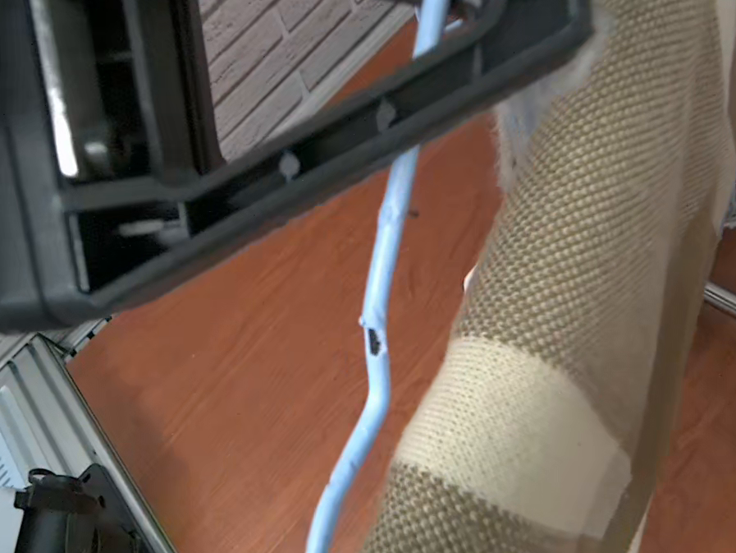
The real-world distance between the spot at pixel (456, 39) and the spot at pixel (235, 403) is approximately 530 millimetres.
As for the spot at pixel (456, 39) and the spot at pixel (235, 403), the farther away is the spot at pixel (235, 403).
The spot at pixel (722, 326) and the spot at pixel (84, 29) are 532 millimetres apart.
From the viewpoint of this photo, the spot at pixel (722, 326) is 482 millimetres away.
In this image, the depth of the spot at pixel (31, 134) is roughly 75 millimetres.
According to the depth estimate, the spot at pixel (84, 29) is 78 millimetres from the camera.
